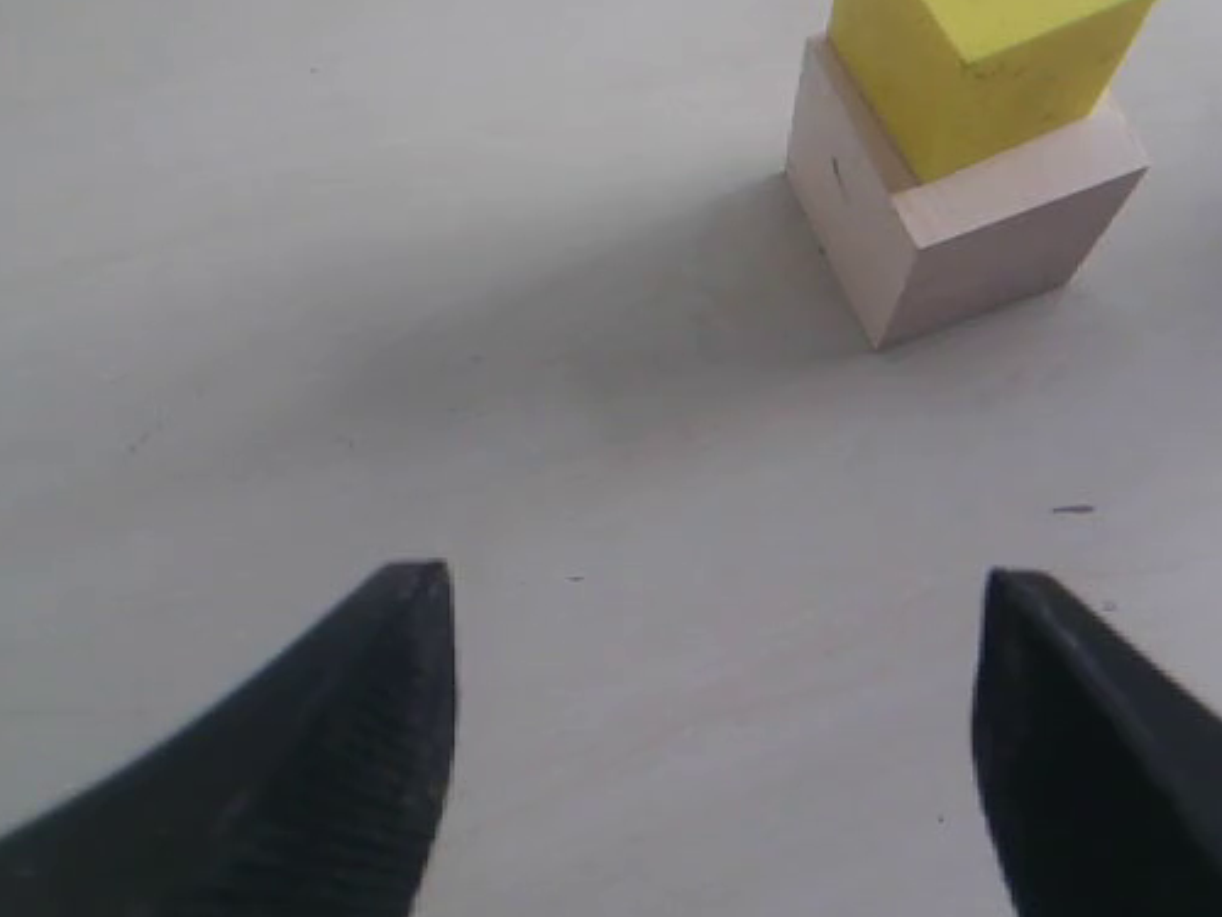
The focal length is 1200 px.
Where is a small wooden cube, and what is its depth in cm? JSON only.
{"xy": [1000, 231], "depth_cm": 35.9}
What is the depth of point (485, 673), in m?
0.366
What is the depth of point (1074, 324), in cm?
42.3
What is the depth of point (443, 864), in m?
0.345
